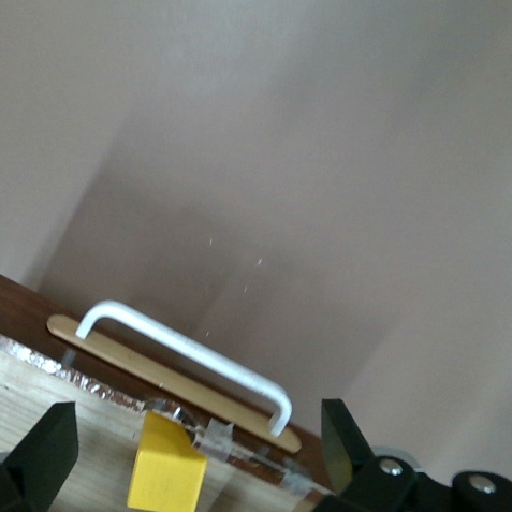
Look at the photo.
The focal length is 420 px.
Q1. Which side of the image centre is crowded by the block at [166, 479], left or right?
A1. left

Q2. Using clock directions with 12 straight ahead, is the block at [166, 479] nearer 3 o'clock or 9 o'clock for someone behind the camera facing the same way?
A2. 9 o'clock

